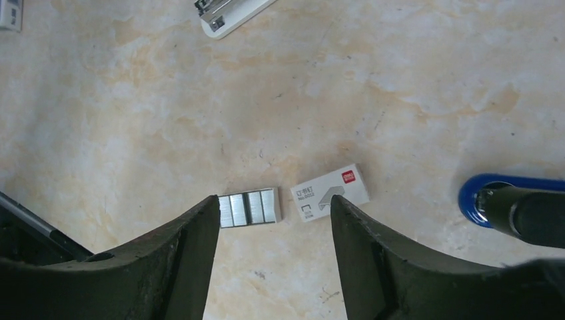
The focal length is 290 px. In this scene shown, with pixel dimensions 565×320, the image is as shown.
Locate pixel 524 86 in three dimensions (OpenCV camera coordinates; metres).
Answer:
(0.164, -0.051, 0.192)

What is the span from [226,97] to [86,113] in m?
0.179

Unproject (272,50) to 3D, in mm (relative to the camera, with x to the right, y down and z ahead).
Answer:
(-9, -97, 250)

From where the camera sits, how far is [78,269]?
4.9 centimetres

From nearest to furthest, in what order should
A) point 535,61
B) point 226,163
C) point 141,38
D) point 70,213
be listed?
point 535,61, point 226,163, point 141,38, point 70,213

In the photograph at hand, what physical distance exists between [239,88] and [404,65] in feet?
0.455

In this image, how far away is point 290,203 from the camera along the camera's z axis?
247 mm

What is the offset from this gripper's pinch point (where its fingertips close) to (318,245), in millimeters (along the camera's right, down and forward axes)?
(33, 49, 90)

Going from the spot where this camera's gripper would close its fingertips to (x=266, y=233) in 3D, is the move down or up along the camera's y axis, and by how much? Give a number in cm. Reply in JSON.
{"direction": "down", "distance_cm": 4.2}

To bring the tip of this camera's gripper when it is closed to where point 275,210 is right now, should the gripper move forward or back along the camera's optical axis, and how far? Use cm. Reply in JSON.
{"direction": "forward", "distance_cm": 9.4}

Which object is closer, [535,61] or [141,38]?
[535,61]

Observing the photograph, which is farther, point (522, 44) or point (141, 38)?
point (141, 38)

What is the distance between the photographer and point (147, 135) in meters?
0.295

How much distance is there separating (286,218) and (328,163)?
0.196 ft

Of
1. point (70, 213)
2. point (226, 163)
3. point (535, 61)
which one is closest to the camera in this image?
point (535, 61)

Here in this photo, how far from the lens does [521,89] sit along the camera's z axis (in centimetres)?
19.3

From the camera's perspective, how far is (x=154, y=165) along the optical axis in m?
0.292

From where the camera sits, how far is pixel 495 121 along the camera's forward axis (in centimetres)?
19.8

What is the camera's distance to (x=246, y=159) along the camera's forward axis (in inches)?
10.20

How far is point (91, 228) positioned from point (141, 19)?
0.235m

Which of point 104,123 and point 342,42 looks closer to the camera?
point 342,42

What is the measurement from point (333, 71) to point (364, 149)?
0.222 ft

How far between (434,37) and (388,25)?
0.114 feet

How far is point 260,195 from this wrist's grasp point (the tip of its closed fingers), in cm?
10.0

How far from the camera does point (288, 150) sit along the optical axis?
24.6 cm

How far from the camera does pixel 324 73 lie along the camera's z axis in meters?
0.236

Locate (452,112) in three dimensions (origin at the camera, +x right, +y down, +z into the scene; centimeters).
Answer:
(12.2, -3.6, 20.6)
